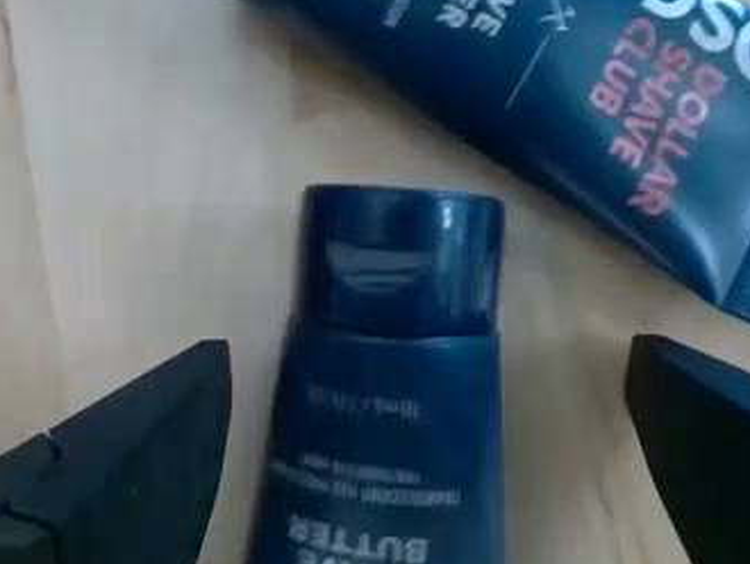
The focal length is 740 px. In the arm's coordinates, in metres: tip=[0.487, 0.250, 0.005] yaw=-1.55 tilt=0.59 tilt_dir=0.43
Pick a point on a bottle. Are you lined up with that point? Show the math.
Bottle: pixel (376, 553)
Spot straight below the gripper: (444, 362)
Error right in the picture ~ -0.005 m
Error up in the picture ~ -0.023 m
Picture right, in the arm's axes = (cos(yaw), sin(yaw)) = (cos(-1.55), sin(-1.55)) = (0.021, -1.000)
Picture up, in the arm's axes = (-sin(yaw), cos(yaw)) = (1.000, 0.021)
Move = error right * picture right + error up * picture up = -0.005 * (0.021, -1.000) + (-0.023) * (1.000, 0.021) = (-0.023, 0.005) m
New position = tip + move = (0.487, 0.250) + (-0.023, 0.005) = (0.464, 0.255) m
Distance to move = sqrt((-0.023)**2 + 0.005**2) = 0.024 m
Lined up (within 0.02 m)? 0.024 >= 0.02, so no
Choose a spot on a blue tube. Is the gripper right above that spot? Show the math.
Blue tube: pixel (648, 96)
Spot straight below the gripper: (444, 362)
Error right in the picture ~ 0.030 m
Error up in the picture ~ 0.035 m
Picture right, in the arm's axes = (cos(yaw), sin(yaw)) = (cos(-1.55), sin(-1.55)) = (0.021, -1.000)
Picture up, in the arm's axes = (-sin(yaw), cos(yaw)) = (1.000, 0.021)
Move = error right * picture right + error up * picture up = 0.030 * (0.021, -1.000) + 0.035 * (1.000, 0.021) = (0.036, -0.029) m
New position = tip + move = (0.487, 0.250) + (0.036, -0.029) = (0.523, 0.221) m
Distance to move = sqrt(0.036**2 + (-0.029)**2) = 0.046 m
Lined up (within 0.02 m)? 0.046 >= 0.02, so no
